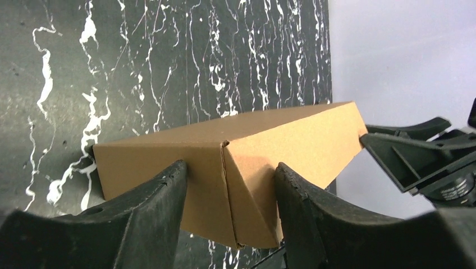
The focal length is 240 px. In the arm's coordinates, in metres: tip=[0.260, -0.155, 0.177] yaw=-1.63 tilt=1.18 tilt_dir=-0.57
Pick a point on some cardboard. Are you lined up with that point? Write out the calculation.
Cardboard: at (232, 148)
Where the gripper would land, going straight down: (229, 165)
Offset right in the image ≈ -0.018 m
Offset up in the image ≈ 0.010 m
Image right, in the arm's axes = (cos(yaw), sin(yaw)) = (cos(-1.63), sin(-1.63)) = (-0.059, -0.998)
Image up, in the arm's axes = (-sin(yaw), cos(yaw)) = (0.998, -0.059)
Move = offset right · image right + offset up · image up = -0.018 · (-0.059, -0.998) + 0.010 · (0.998, -0.059) = (0.011, 0.017) m
Goal = tip + move = (0.260, -0.155) + (0.011, 0.017) = (0.271, -0.138) m
Length of the move = √(0.011² + 0.017²) = 0.02025 m
Lined up (within 0.02 m)? 0.02025 ≥ 0.02, so no
